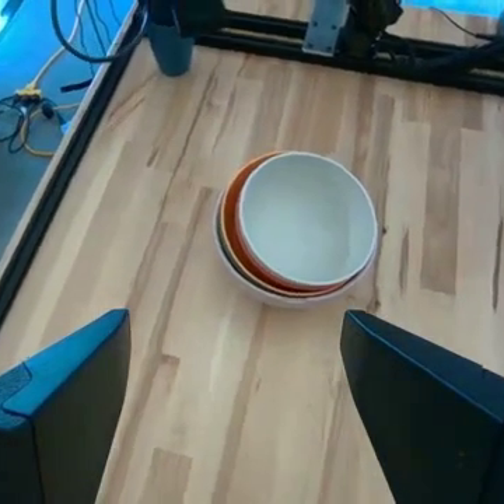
[INFO] range to the white bowl at (307, 223): 50.9 centimetres
[INFO] fingertip-to-white bowl at (307, 223) lateral offset: Right 12.0 centimetres
